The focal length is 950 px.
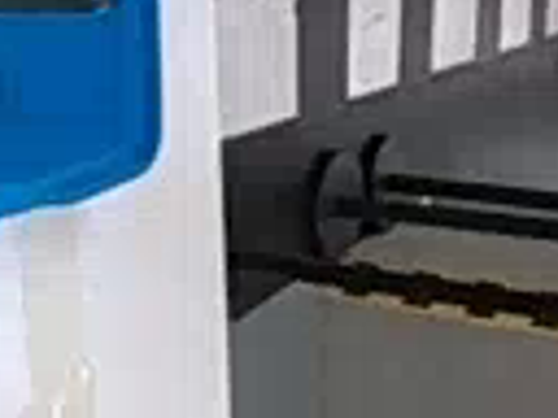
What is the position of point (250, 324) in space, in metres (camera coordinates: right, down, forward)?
(-0.062, 0.295, 2.429)

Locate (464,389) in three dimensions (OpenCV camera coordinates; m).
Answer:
(0.538, 0.526, 2.666)

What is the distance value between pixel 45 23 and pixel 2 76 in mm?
36

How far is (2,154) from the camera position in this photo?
0.45m

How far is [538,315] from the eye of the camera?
1716 mm

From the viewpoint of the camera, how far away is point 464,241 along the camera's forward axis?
2.92m

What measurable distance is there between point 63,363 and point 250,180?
178.6cm

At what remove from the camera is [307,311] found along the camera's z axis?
2723 mm

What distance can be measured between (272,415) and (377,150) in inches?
36.20

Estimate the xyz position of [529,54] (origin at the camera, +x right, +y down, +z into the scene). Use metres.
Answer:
(1.298, -0.802, 4.796)

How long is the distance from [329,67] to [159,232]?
6.831ft

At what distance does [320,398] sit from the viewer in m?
2.88

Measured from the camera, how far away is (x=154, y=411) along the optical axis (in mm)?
660

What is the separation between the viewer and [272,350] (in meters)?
2.56

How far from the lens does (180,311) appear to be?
0.68 meters

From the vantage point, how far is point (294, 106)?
98.69 inches
